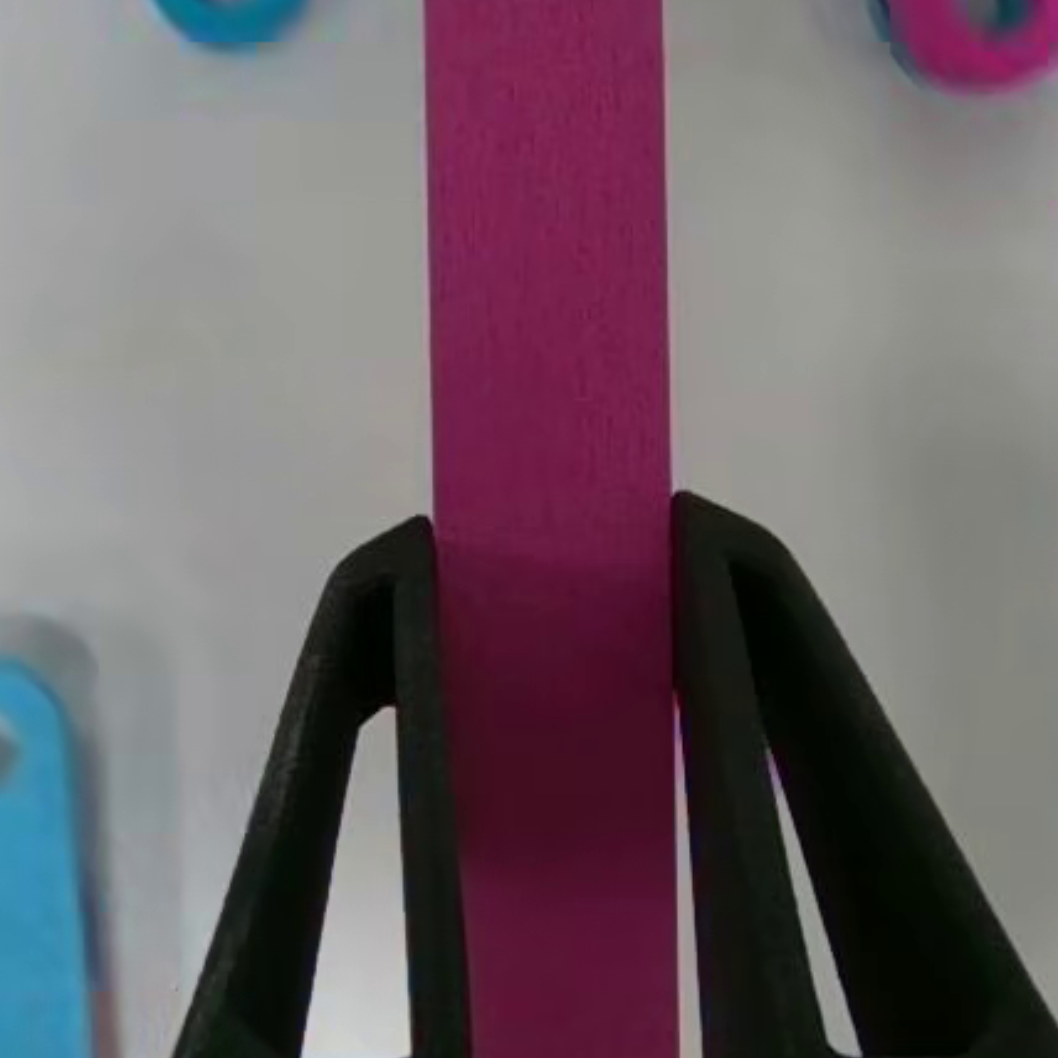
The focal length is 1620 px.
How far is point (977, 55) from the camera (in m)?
0.168
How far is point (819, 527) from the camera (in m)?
0.182
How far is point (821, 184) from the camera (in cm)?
18.0
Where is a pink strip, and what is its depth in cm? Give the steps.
Location: (547, 221)
Edges: (435, 551), (667, 547)
Span in the image = √((667 - 435)² + (551 - 547)²) = 232 px
Actual span ≈ 1.8 cm
Distance from the camera = focal length × actual span / span in the image = 1620 × 1.8 / 232 = 12.6 cm
